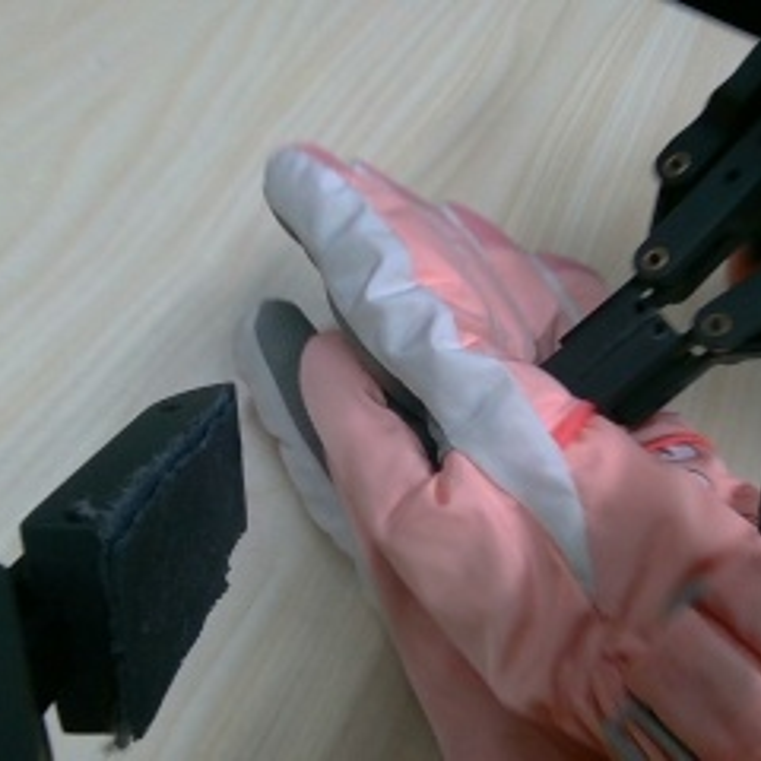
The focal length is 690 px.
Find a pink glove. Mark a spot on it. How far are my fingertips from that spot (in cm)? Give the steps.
Where the fingertips would meet: at (502, 426), depth ≈ 11.4 cm
Pink glove: at (613, 629), depth ≈ 12.1 cm
Forward = object depth - fingertip depth = 12.1 - 11.4 = 0.7 cm
Right of the fingertips ≈ 2.0 cm
Down from the fingertips ≈ 3.6 cm
Total distance = √(forward² + right² + down²) = √(0.7² + 2.0² + 3.6²) = 4.2 cm
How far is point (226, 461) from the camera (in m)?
0.091
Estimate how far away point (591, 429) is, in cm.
13.0
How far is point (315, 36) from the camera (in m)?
0.296
